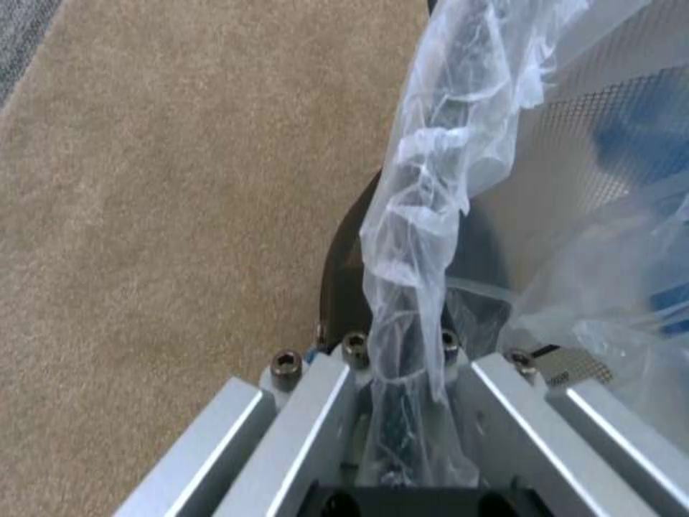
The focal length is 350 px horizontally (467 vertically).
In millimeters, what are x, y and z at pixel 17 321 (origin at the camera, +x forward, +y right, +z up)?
(347, -328, -45)

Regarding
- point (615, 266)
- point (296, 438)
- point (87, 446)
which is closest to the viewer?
point (296, 438)

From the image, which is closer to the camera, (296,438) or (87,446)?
(296,438)

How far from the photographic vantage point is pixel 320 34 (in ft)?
1.630

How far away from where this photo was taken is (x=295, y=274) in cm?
41.6

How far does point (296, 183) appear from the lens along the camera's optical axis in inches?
17.36

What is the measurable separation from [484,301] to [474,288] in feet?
0.040

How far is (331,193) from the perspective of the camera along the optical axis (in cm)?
44.8

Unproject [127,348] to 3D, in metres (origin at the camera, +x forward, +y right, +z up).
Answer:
(0.362, -0.226, -0.069)

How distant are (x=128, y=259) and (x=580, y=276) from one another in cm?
42.2

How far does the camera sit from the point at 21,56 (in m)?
0.411

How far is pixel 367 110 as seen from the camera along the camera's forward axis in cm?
48.6

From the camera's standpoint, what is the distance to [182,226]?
15.77 inches

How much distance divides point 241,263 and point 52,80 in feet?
0.910

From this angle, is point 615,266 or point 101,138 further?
point 101,138

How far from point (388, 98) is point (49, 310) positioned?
448 mm

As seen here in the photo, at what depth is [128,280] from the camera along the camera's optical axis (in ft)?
1.235
